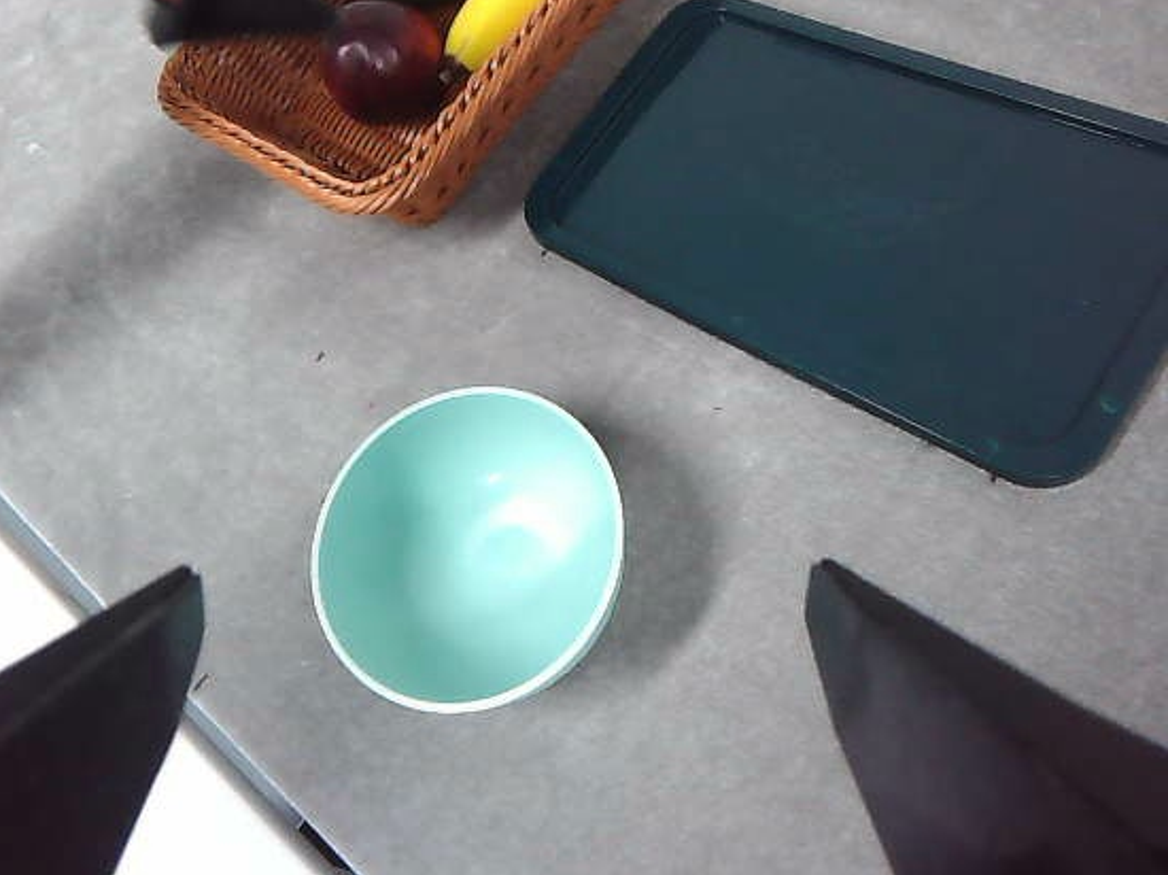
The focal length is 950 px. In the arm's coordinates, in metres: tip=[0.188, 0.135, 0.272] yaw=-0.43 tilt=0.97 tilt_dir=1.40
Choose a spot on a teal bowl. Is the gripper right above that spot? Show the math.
Teal bowl: at (470, 546)
Going straight down, the gripper lands at: (758, 827)
Gap right in the picture ≈ -0.103 m
Gap up in the picture ≈ 0.107 m
Picture right, in the arm's axes = (cos(yaw), sin(yaw)) = (cos(-0.43), sin(-0.43)) = (0.909, -0.417)
Picture up, in the arm's axes = (-sin(yaw), cos(yaw)) = (0.417, 0.909)
Move = gap right × picture right + gap up × picture up = -0.103 × (0.909, -0.417) + 0.107 × (0.417, 0.909) = (-0.049, 0.140) m
Goal = tip + move = (0.188, 0.135) + (-0.049, 0.140) = (0.139, 0.275) m
Length of the move = √((-0.049)² + 0.140²) = 0.148 m
Lined up (within 0.02 m)? 0.148 ≥ 0.02, so no
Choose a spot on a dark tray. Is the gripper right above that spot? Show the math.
Dark tray: at (871, 219)
Going straight down, the gripper lands at: (758, 827)
Gap right in the picture ≈ 0.079 m
Gap up in the picture ≈ 0.230 m
Picture right, in the arm's axes = (cos(yaw), sin(yaw)) = (cos(-0.43), sin(-0.43)) = (0.909, -0.417)
Picture up, in the arm's axes = (-sin(yaw), cos(yaw)) = (0.417, 0.909)
Move = gap right × picture right + gap up × picture up = 0.079 × (0.909, -0.417) + 0.230 × (0.417, 0.909) = (0.168, 0.176) m
Goal = tip + move = (0.188, 0.135) + (0.168, 0.176) = (0.356, 0.311) m
Length of the move = √(0.168² + 0.176²) = 0.243 m
Lined up (within 0.02 m)? 0.243 ≥ 0.02, so no
